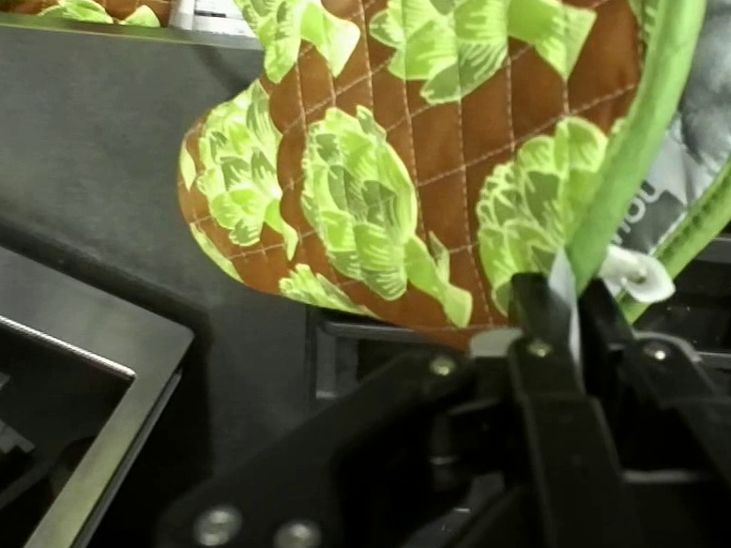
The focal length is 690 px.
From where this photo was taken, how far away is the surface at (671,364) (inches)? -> 4.7 inches
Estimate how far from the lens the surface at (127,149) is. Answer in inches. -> 16.7 inches
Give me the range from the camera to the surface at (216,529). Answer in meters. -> 0.087 meters
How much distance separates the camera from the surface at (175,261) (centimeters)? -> 45.5 centimeters
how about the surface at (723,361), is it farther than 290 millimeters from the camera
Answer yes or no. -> Yes
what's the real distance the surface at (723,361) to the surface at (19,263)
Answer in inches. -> 16.3 inches
